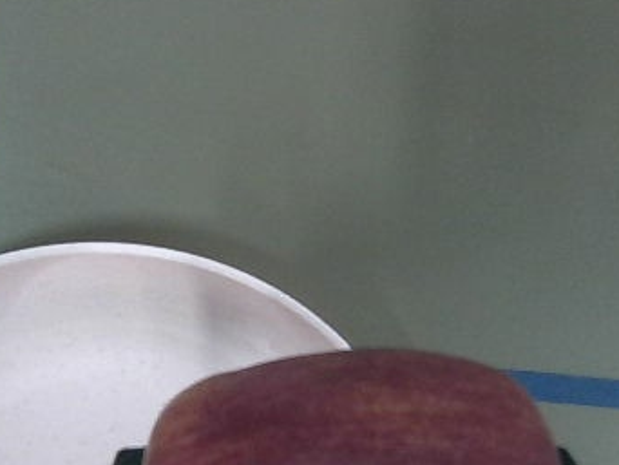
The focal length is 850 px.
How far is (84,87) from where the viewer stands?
250 mm

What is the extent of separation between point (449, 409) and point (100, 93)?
0.164 m

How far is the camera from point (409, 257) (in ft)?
0.887

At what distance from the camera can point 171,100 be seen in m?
0.254

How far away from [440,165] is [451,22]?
44mm

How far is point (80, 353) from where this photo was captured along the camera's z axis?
247mm

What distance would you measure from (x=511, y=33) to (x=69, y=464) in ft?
0.622

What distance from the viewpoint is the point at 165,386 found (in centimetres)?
25.3

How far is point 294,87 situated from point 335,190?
0.034 metres

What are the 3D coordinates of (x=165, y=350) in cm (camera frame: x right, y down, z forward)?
(-4.3, 3.5, 25.1)

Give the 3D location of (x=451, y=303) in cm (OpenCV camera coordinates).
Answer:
(4.6, 2.3, 27.4)

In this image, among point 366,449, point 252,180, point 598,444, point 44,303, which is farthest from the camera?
point 598,444

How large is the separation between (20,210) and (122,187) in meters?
0.031

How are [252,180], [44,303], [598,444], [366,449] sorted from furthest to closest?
[598,444]
[252,180]
[44,303]
[366,449]

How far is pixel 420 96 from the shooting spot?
0.267 m

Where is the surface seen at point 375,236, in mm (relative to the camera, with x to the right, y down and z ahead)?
(21, 1, 268)

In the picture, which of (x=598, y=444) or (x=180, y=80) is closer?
(x=180, y=80)

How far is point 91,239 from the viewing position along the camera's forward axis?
0.831 ft

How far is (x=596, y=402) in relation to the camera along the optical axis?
285mm

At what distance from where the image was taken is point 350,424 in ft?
0.398

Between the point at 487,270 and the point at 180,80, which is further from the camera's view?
the point at 487,270

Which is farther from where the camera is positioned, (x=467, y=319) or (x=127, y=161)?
(x=467, y=319)

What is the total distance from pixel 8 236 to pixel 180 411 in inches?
5.42
